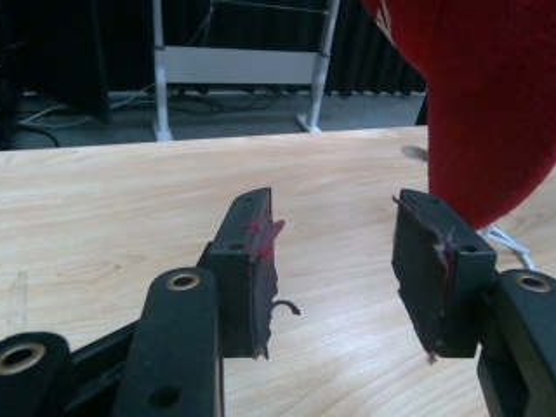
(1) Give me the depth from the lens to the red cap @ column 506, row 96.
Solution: About 95 millimetres
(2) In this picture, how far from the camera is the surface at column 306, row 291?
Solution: About 302 millimetres
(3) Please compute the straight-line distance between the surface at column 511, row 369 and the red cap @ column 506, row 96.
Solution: About 68 millimetres
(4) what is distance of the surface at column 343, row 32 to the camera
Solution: About 2164 millimetres
